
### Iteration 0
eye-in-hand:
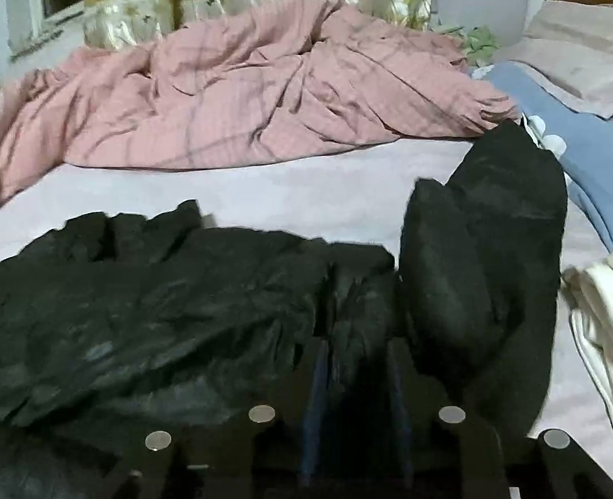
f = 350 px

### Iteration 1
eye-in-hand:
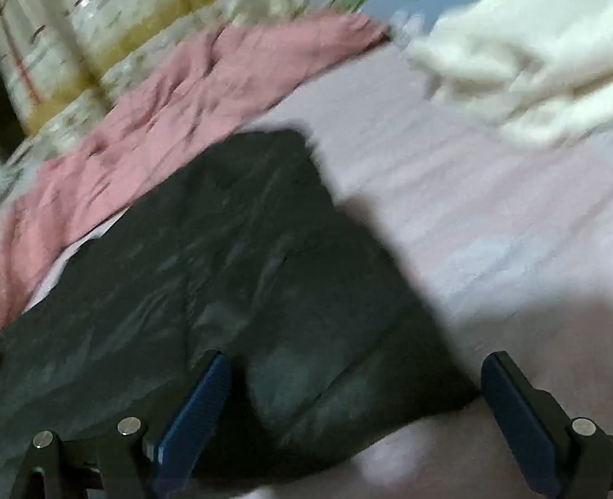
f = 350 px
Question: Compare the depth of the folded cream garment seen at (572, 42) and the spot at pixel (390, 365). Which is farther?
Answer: The folded cream garment seen at (572, 42).

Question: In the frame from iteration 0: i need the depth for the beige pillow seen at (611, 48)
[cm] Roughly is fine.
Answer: 41 cm.

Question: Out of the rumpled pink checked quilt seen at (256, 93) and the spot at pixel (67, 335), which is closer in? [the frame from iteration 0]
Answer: The spot at pixel (67, 335).

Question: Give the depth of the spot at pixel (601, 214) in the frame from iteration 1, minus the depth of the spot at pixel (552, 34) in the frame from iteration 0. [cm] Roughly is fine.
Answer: -48 cm.

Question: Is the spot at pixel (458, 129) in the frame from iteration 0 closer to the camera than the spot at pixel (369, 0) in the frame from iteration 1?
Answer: Yes.

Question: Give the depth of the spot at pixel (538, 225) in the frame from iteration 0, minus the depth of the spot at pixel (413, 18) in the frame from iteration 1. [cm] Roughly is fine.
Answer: -21 cm.

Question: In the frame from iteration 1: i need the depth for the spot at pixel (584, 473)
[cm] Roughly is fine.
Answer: 4 cm.

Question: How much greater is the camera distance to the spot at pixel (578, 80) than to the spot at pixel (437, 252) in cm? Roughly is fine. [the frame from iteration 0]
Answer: 24 cm.

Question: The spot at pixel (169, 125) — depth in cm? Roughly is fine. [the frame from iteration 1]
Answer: 58 cm.

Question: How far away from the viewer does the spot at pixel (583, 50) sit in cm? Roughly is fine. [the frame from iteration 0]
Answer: 46 cm.

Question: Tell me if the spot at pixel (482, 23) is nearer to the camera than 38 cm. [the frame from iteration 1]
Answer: Yes.

